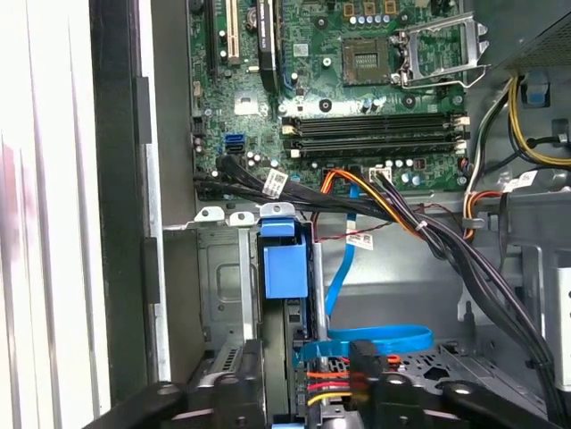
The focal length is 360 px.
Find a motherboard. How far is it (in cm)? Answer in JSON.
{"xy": [300, 94], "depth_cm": 31.8}
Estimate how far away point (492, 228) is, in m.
0.269
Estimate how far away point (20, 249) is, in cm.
34.3
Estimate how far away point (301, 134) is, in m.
0.309
